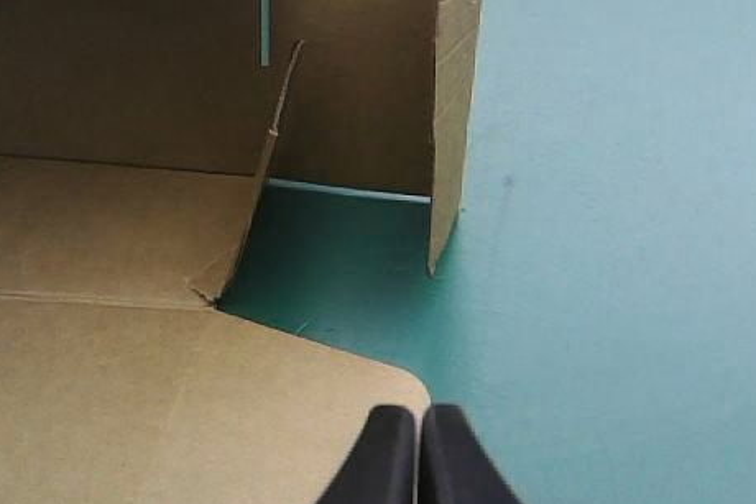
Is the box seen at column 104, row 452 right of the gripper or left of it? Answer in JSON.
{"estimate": "left"}
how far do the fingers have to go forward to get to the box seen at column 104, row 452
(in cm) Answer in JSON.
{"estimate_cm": 15.0}
